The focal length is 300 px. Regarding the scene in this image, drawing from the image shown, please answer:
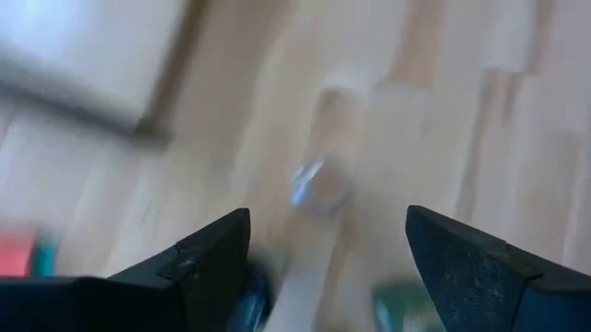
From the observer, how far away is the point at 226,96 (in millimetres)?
262

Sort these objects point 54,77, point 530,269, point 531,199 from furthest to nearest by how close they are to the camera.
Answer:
point 531,199, point 54,77, point 530,269

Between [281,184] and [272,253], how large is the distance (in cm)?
5.6

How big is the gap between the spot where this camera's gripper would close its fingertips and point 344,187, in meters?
0.14

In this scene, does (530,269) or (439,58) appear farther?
(439,58)

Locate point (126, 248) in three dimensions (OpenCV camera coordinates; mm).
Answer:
(-142, 66, 247)

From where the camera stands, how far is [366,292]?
0.24 metres

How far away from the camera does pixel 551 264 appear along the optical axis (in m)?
0.06

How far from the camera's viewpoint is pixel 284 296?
23.8 cm

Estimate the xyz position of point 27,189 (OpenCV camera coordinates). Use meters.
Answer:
(-0.233, 0.018, 0.256)

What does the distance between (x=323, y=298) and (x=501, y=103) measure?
221mm

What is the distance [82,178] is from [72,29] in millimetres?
119

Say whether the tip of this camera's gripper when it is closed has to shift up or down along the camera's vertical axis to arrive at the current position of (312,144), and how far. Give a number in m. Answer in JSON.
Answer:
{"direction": "up", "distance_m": 0.040}

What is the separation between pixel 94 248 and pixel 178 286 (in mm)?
244

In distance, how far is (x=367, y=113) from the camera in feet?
0.84

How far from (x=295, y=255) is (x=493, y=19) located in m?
0.27

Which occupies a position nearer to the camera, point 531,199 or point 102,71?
point 102,71

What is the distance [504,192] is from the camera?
0.24 m

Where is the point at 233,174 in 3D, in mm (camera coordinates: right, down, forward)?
(-54, 5, 252)

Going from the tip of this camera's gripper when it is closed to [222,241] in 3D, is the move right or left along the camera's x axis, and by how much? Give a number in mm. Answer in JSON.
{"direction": "left", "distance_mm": 30}

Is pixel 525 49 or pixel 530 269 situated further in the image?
pixel 525 49

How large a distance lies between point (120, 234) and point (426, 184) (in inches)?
10.14

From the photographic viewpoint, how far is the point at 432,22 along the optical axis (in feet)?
0.87

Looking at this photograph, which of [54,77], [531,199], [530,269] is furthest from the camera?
[531,199]

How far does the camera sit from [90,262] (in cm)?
24.6

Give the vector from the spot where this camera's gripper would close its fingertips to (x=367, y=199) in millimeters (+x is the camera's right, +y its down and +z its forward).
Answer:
(48, 6, 136)

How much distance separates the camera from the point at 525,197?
24.1 cm
